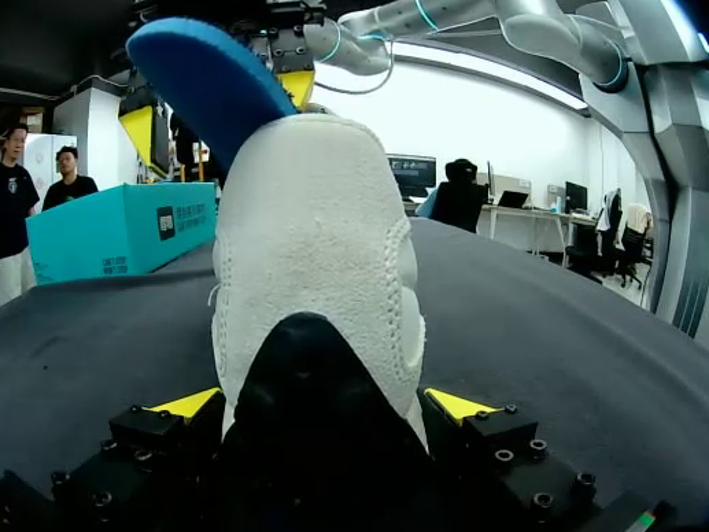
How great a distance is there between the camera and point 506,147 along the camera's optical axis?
3182mm

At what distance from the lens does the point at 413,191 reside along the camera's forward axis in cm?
306.0

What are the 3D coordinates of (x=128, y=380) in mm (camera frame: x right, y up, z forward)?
(-140, -70, 129)

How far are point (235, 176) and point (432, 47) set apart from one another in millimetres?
3362

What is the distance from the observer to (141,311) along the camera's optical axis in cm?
22.9

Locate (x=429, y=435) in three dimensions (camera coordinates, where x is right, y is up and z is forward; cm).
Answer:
(2.8, -6.0, 8.8)

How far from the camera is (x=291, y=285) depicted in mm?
73

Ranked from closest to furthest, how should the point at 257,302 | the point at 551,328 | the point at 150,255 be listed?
the point at 257,302, the point at 551,328, the point at 150,255

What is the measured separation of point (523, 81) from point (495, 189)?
161.2 cm

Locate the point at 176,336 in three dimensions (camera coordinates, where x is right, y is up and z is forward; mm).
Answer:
(-138, -54, 190)

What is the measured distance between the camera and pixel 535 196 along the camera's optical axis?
3406 mm

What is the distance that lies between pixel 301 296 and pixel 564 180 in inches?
189.05

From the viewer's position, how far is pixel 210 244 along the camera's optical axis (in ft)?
1.892

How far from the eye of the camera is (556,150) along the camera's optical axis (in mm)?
3259

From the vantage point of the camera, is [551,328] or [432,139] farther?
[432,139]

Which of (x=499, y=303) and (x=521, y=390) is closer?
(x=521, y=390)

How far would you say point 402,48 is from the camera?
245.5 centimetres

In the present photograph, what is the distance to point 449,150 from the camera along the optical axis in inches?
122.98

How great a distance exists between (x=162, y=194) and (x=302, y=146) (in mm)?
453

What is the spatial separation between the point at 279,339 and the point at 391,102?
3.444m

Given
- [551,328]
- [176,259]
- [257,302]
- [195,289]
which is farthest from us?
[176,259]

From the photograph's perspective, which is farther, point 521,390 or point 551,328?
point 551,328

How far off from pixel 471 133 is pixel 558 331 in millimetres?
3587
